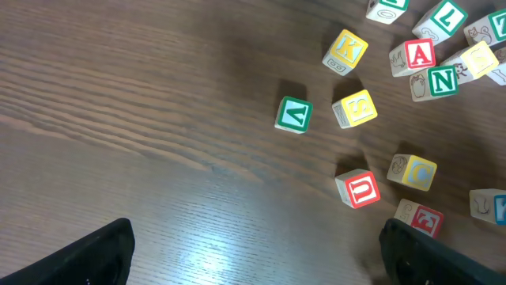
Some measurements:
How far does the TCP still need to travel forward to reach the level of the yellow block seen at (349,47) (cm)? That'd be 20.6 centimetres.
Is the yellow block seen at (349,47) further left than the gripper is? No
